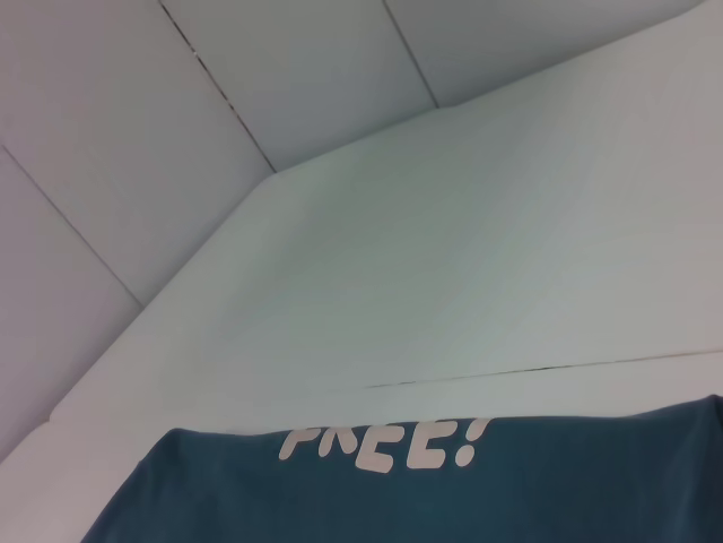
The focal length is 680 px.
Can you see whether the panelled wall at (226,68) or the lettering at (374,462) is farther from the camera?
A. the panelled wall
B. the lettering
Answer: A
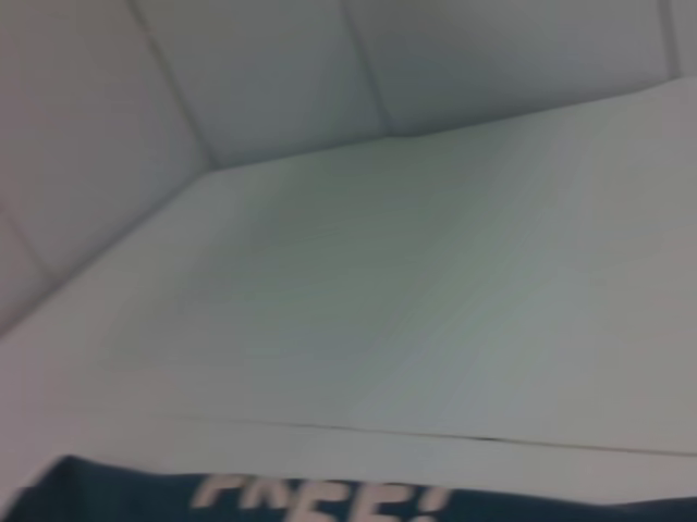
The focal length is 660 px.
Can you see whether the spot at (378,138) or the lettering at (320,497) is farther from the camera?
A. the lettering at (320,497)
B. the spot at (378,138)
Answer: B
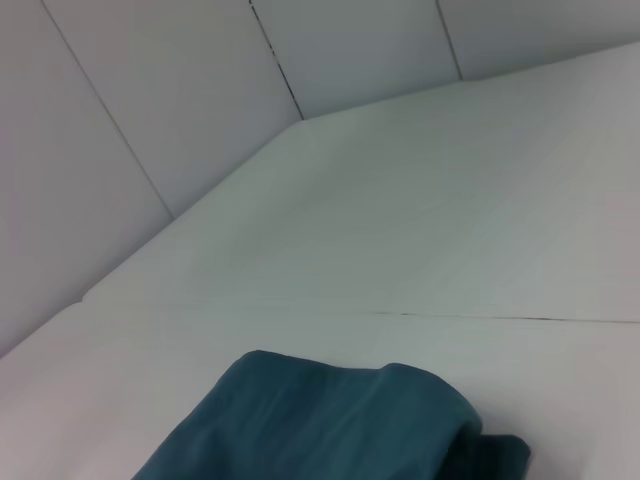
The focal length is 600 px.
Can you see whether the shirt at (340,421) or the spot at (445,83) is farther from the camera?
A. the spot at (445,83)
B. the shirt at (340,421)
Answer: A
